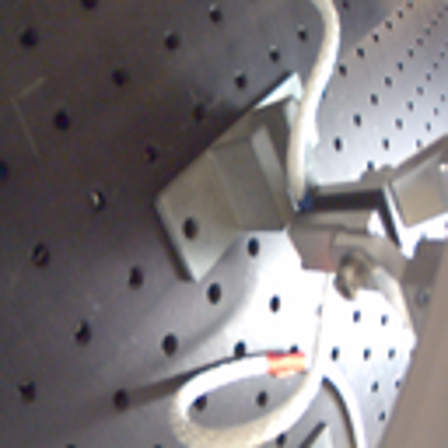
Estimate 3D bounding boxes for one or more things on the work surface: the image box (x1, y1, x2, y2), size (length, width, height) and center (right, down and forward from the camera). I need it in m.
metal bracket: [158, 74, 301, 280]; [0.086, 0.030, 0.029]; [0.017, -0.018, 0.147] m

